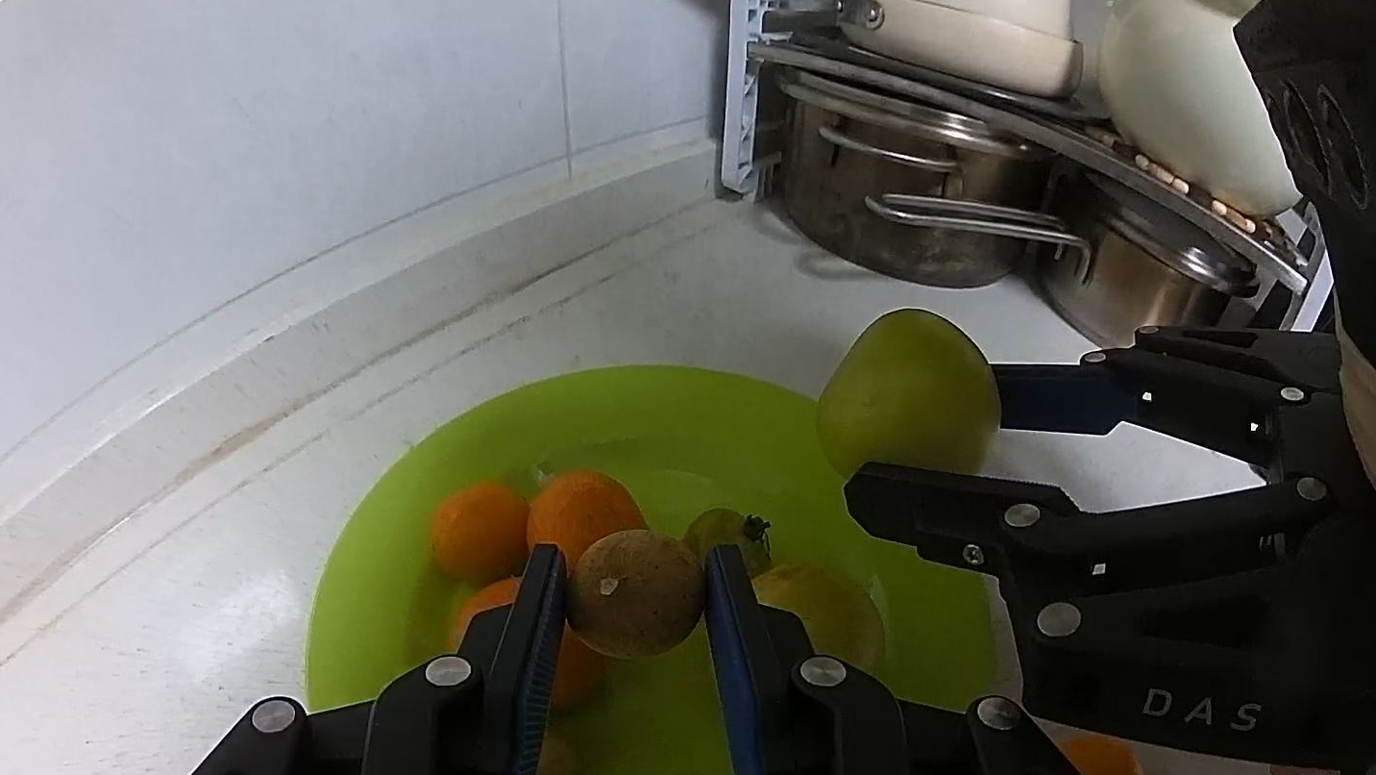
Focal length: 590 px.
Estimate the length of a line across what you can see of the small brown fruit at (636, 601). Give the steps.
Real span ≈ 2.5 cm
Opposite edges: (636, 530), (636, 658)
Span in the image = 658 - 530 = 128 px
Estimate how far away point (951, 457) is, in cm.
12.7
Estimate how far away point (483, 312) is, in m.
0.321
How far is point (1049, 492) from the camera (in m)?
0.090
